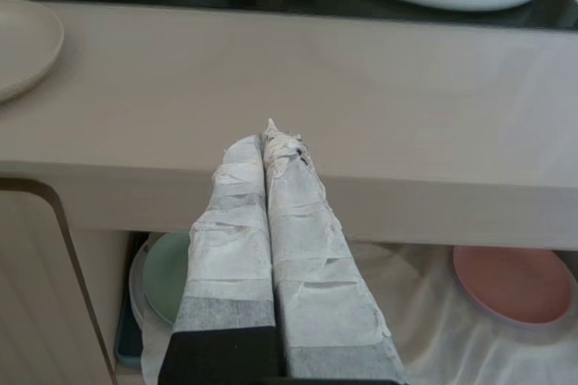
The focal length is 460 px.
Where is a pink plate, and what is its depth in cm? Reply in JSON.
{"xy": [513, 284], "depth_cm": 78.1}
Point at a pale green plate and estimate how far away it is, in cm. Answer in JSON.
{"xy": [165, 271], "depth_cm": 77.1}
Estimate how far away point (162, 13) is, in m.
0.541
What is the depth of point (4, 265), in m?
0.468
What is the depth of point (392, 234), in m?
0.437
